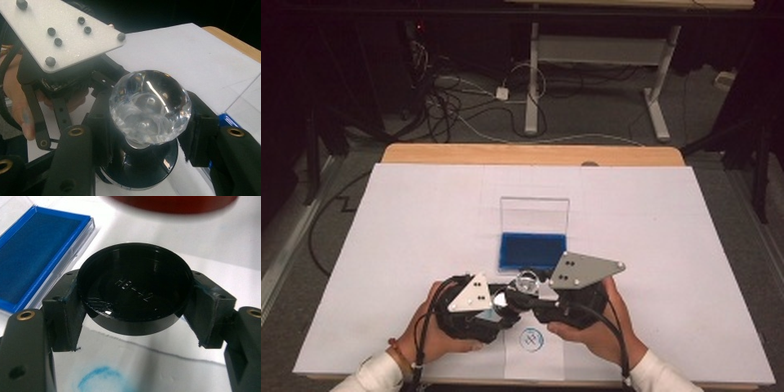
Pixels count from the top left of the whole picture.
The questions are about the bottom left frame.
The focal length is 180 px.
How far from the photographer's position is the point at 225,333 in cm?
7.3

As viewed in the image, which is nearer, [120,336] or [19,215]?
[120,336]

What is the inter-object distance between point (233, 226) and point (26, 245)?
233 millimetres

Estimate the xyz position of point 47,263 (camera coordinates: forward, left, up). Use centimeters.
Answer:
(16.9, 8.1, 3.0)

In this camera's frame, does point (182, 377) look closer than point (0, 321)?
Yes

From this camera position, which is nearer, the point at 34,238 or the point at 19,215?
the point at 34,238

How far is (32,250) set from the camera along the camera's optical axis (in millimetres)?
179

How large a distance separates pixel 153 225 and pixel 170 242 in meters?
0.035

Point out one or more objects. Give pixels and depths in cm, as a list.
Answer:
- round black cap (133,294): 8.9 cm

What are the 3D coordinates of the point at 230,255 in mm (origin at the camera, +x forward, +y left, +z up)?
(185, -102, 40)

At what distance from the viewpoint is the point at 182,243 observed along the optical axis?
197 millimetres

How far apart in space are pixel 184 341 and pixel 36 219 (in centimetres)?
21.1

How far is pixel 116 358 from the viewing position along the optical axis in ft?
0.440

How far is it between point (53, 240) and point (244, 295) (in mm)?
194

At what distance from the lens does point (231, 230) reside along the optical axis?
0.204 m

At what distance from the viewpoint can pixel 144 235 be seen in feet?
0.675

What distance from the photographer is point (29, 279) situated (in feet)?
0.522

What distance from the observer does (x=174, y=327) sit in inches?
5.73
